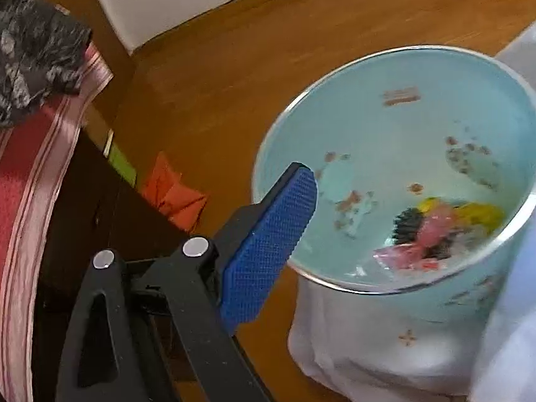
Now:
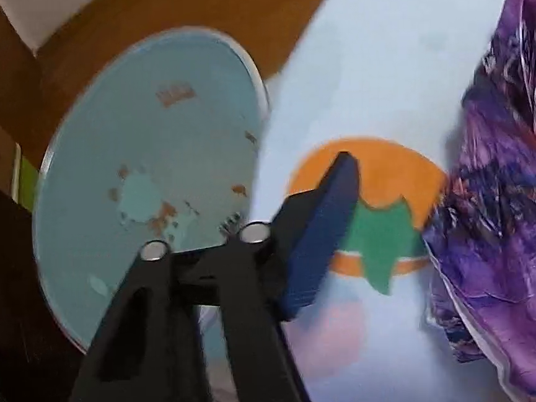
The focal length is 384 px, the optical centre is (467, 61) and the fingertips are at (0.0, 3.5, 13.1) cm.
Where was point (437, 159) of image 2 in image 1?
out of view
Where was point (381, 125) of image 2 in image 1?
out of view
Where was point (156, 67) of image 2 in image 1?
[392, 72]
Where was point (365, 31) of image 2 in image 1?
out of view
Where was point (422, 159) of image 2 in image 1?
out of view
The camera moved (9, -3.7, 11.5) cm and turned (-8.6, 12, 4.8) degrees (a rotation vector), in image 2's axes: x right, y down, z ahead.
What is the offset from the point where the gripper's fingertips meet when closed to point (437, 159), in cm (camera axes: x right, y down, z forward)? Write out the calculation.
Match in image 1: out of view, so can't triangulate
Estimated depth ≈ 13.6 cm
Right of the camera = (x − centre x) × depth ÷ focal length = (437 − 467) × 13.6 ÷ 384 = -1.1 cm
Down from the camera = (y − centre y) × depth ÷ focal length = (159 − 61) × 13.6 ÷ 384 = 3.5 cm
Offset = (right, down, depth) − fingertips = (-1.1, 3.5, 13.6) − (0.0, 3.5, 13.1) = (-1.1, 0.0, 0.5) cm
Between the fingers? maybe
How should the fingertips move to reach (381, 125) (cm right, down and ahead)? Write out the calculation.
Match in image 1: out of view, so can't triangulate
Estimated depth ≈ 14.6 cm
Right of the camera = (x − centre x) × depth ÷ focal length = (381 − 467) × 14.6 ÷ 384 = -3.3 cm
Down from the camera = (y − centre y) × depth ÷ focal length = (125 − 61) × 14.6 ÷ 384 = 2.4 cm
Offset = (right, down, depth) − fingertips = (-3.3, 2.4, 14.6) − (0.0, 3.5, 13.1) = (-3.3, -1.1, 1.5) cm
Between the fingers? no
